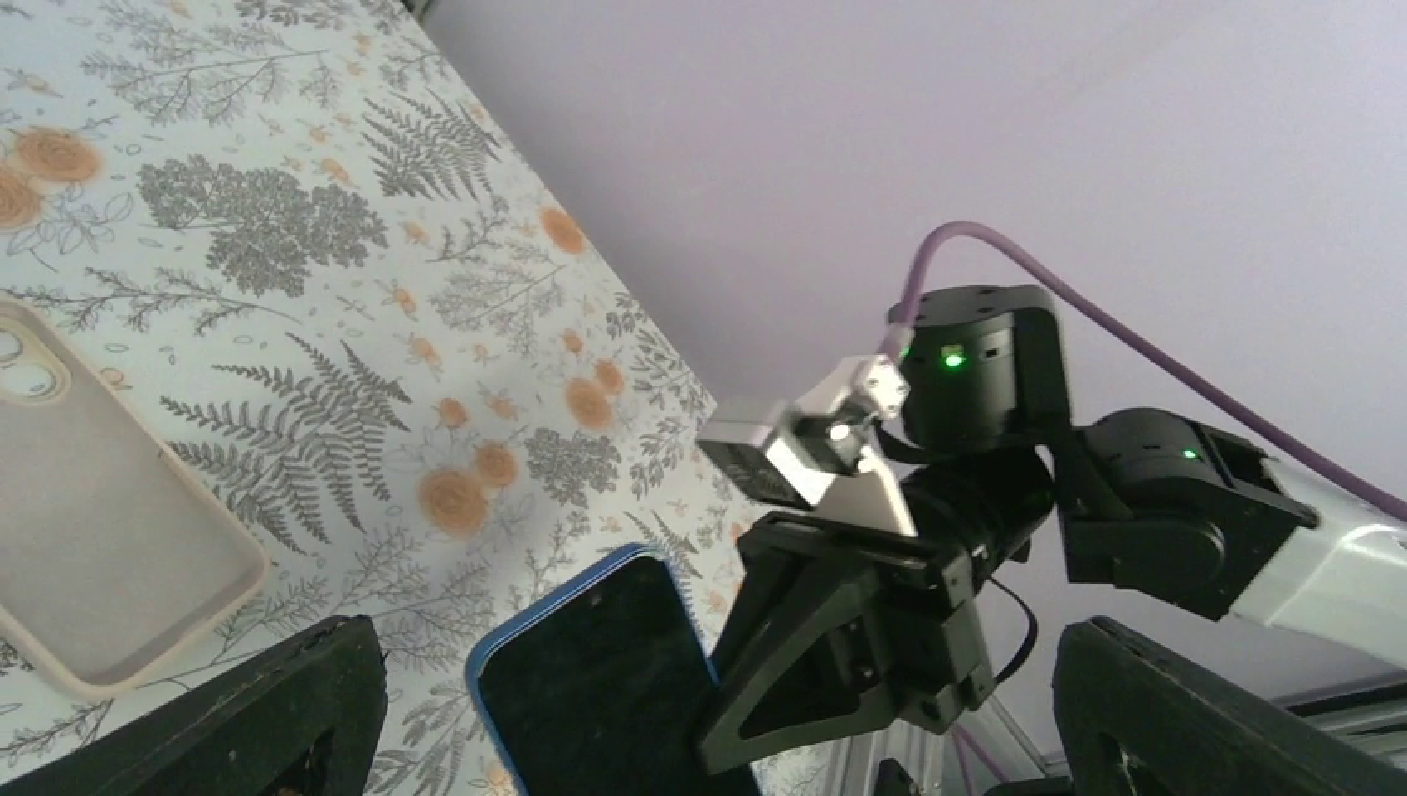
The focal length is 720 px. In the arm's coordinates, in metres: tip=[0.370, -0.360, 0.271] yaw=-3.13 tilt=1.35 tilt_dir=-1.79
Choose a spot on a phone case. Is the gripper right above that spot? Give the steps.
Phone case: at (133, 563)
Going straight down, the gripper lands: below the picture
Error right in the picture ≈ -0.057 m
Error up in the picture ≈ 0.106 m
Picture right, in the arm's axes = (cos(yaw), sin(yaw)) = (cos(-3.13), sin(-3.13)) = (-1.000, -0.012)
Picture up, in the arm's axes = (-sin(yaw), cos(yaw)) = (0.012, -1.000)
Move = error right · picture right + error up · picture up = -0.057 · (-1.000, -0.012) + 0.106 · (0.012, -1.000) = (0.058, -0.105) m
Goal = tip + move = (0.370, -0.360) + (0.058, -0.105) = (0.428, -0.465) m
Length of the move = √(0.058² + (-0.105)²) = 0.120 m
Lined up (within 0.02 m)? 0.120 ≥ 0.02, so no
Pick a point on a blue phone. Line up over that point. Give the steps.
Blue phone: at (593, 680)
Going straight down, the gripper lands: below the picture
Error right in the picture ≈ 0.059 m
Error up in the picture ≈ 0.052 m
Picture right, in the arm's axes = (cos(yaw), sin(yaw)) = (cos(-3.13), sin(-3.13)) = (-1.000, -0.012)
Picture up, in the arm's axes = (-sin(yaw), cos(yaw)) = (0.012, -1.000)
Move = error right · picture right + error up · picture up = 0.059 · (-1.000, -0.012) + 0.052 · (0.012, -1.000) = (-0.058, -0.053) m
Goal = tip + move = (0.370, -0.360) + (-0.058, -0.053) = (0.312, -0.413) m
Length of the move = √((-0.058)² + (-0.053)²) = 0.079 m
Lined up before the move (within 0.02 m)? 0.079 ≥ 0.02, so no
